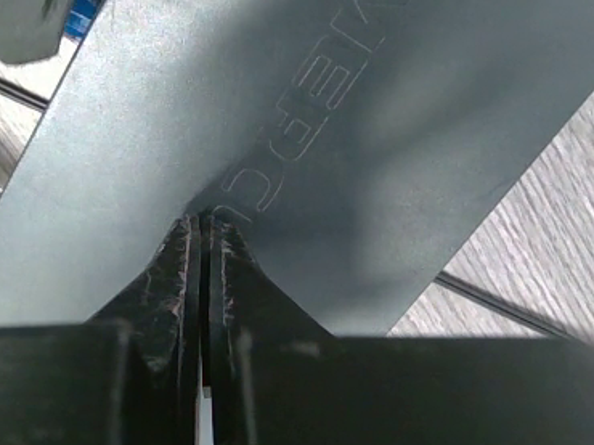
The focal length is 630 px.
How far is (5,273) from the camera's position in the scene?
153 mm

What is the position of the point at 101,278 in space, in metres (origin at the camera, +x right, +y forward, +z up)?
(-0.049, 0.154, -0.014)

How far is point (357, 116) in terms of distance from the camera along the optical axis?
0.461ft

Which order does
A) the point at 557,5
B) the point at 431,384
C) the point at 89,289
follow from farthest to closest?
the point at 89,289 > the point at 557,5 > the point at 431,384

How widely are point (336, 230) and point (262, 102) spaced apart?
0.035 m

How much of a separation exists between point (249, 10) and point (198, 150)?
0.033 metres

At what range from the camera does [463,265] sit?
0.186m

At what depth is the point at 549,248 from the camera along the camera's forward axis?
0.184 meters

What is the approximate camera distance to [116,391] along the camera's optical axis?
0.035 m

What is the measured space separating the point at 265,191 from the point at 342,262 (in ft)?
0.084

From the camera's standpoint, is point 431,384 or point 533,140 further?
point 533,140

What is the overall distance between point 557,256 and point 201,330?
12.8 centimetres

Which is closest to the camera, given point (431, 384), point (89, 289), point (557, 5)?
point (431, 384)

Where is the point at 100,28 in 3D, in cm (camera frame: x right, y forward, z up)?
(-4.3, 13.0, 4.2)

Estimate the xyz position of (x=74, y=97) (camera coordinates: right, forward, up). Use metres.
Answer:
(-0.050, 0.135, 0.028)

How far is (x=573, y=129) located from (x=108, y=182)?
119mm

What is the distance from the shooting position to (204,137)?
14.1 cm

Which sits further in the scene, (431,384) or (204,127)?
(204,127)

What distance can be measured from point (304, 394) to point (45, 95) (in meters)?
0.151

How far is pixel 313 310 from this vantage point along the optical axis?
0.159 metres

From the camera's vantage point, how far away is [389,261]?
154 millimetres

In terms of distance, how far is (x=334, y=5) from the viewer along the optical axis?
0.131m

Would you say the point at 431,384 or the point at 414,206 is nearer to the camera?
the point at 431,384
